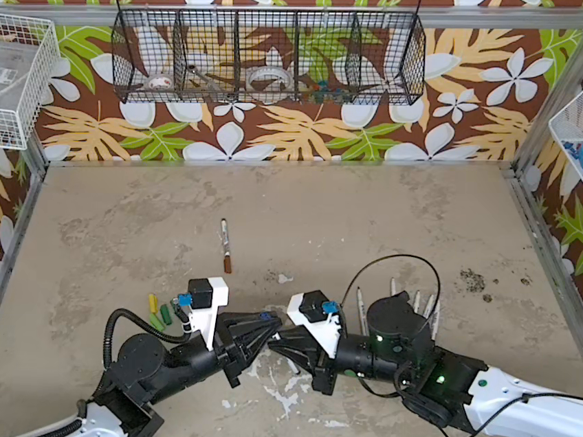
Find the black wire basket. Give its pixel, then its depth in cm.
(238, 46), 98.3 cm
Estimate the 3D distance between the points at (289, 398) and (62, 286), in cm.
50.4
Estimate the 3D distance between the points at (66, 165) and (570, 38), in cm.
114.9
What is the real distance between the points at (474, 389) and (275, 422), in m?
0.38
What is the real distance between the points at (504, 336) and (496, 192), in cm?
38.4
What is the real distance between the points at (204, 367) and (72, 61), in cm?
71.1
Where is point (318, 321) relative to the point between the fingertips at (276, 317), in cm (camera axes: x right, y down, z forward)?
5.0, -1.0, -7.9
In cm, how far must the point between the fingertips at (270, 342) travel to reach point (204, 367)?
11.5
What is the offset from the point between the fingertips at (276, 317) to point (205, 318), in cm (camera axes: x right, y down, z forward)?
-9.5, -1.1, -6.3
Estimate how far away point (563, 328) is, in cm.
96.4
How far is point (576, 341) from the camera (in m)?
0.96
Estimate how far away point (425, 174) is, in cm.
121.3
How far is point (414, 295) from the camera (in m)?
1.00
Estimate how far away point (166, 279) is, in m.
1.03
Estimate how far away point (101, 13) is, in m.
0.94
